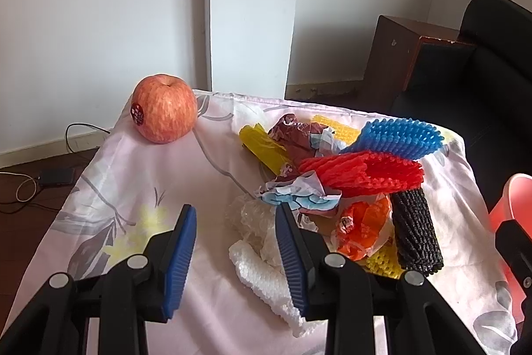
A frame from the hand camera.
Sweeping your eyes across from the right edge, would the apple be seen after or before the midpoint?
After.
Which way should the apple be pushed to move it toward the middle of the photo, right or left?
Right.
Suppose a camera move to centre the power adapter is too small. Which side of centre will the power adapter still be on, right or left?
Left.
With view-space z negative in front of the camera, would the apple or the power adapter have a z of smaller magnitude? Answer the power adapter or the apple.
The apple.
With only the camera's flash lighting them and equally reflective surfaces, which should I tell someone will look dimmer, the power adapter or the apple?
The power adapter.
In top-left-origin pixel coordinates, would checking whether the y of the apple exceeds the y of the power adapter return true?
No.
